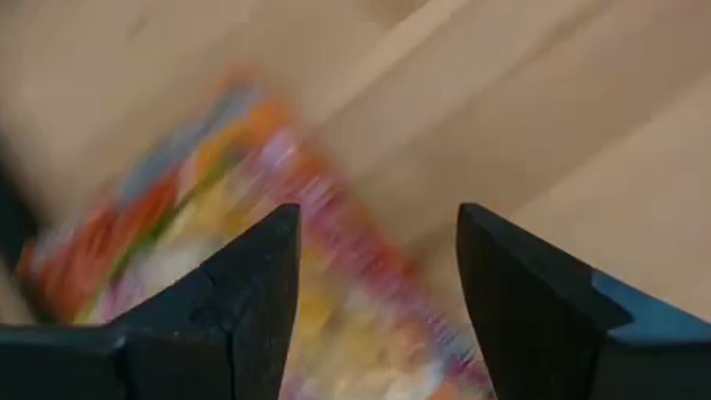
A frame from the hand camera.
What lateral offset do the fingertips have to make up to be aligned with the packet (meters)?
Right by 0.018 m.
On the wrist camera, does the arm need to shift up or down to be pointed dead at the packet?
A. up
B. down
B
